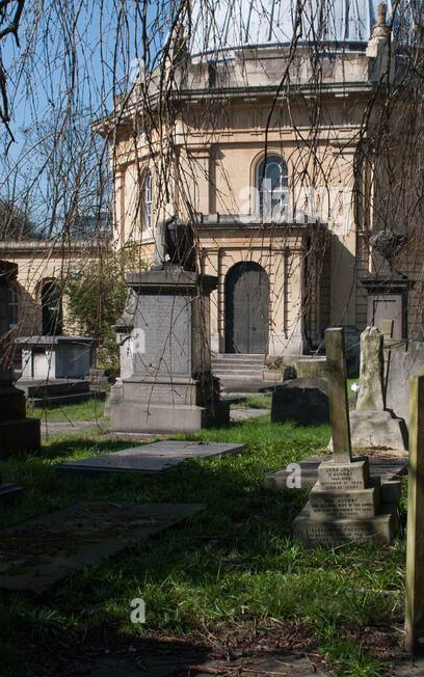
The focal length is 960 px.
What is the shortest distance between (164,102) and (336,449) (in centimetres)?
394

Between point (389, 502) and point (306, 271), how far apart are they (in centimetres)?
321

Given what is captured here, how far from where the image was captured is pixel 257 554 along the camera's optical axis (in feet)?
20.9

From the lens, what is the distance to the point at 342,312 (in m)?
32.4

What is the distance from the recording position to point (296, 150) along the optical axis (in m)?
4.82

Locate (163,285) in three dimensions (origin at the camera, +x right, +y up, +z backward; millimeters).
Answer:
(-692, 790, -13973)

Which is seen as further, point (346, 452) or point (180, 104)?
point (346, 452)

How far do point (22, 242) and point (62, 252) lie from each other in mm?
980

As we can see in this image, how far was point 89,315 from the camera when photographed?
2157 cm

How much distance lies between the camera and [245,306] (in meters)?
31.7

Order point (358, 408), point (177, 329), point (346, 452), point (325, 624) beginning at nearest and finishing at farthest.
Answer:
point (325, 624) < point (346, 452) < point (358, 408) < point (177, 329)

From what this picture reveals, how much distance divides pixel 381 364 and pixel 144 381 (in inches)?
151

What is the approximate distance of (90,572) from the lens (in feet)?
19.2

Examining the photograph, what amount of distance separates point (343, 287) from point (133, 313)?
18.8 meters

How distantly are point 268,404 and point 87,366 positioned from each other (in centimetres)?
540

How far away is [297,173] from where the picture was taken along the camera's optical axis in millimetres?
4727

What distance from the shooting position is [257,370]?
89.0ft

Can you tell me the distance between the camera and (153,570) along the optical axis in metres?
5.91

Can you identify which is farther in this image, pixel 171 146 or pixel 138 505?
pixel 138 505

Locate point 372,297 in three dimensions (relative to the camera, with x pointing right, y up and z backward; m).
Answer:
(3.22, 0.83, -18.93)

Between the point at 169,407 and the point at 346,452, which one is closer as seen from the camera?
the point at 346,452

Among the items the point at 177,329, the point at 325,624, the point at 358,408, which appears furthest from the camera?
the point at 177,329

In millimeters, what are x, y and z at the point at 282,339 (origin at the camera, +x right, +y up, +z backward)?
(2171, 4, -29426)
